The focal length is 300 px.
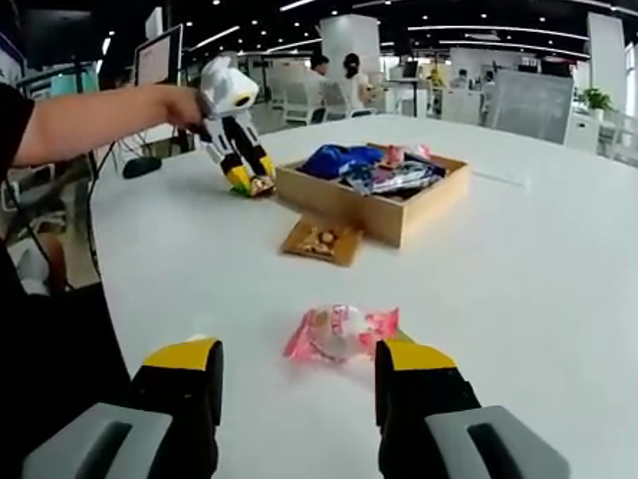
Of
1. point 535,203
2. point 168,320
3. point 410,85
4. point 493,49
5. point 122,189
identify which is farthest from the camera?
point 493,49

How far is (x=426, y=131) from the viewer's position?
0.857m

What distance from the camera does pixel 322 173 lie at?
0.352 meters

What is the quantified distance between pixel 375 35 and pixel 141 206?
5.938 m

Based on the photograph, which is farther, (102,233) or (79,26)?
(79,26)

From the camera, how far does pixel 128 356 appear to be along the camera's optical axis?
0.574 ft

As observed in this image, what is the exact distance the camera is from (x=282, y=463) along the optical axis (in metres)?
0.121

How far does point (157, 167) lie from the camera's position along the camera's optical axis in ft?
1.982

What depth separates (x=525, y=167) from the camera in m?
0.516

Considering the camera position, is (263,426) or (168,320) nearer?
(263,426)

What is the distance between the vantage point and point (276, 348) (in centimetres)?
19.3

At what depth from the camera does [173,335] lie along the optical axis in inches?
7.81

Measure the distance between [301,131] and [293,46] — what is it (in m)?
5.019

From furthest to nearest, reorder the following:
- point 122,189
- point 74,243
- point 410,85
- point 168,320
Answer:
point 410,85 → point 74,243 → point 122,189 → point 168,320

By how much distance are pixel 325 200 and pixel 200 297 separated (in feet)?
0.598

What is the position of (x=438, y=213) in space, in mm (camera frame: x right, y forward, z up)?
(146, 347, 29)

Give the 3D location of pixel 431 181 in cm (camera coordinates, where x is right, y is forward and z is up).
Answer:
(12.4, 31.0, 6.0)

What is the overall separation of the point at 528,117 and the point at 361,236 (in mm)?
1220

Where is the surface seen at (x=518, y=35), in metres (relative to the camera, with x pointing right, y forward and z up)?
(3.980, 3.883, 3.737)

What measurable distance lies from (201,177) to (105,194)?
0.206 metres

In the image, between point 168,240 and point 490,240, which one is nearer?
point 490,240

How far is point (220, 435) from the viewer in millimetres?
134

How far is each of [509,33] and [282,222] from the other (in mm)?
6467
